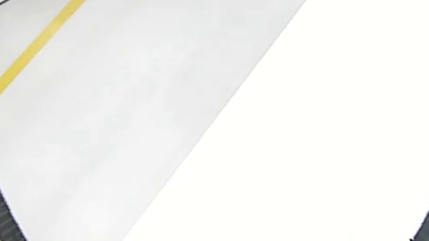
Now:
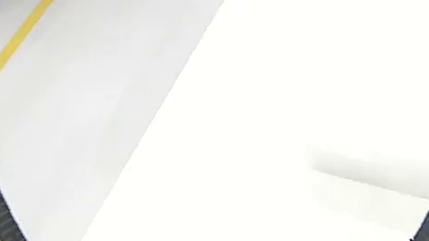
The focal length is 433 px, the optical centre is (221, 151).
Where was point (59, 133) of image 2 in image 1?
[130, 75]
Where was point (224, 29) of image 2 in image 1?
out of view
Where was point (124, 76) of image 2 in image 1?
[200, 27]
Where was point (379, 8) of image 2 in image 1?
out of view
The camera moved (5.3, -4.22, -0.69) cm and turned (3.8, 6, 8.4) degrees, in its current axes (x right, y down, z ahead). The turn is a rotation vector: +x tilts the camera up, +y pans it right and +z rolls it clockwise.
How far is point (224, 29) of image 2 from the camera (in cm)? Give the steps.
Same point in image 1: out of view, so can't triangulate
Depth ≈ 39.7 cm
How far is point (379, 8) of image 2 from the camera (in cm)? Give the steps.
Same point in image 1: out of view, so can't triangulate
Depth ≈ 30.7 cm
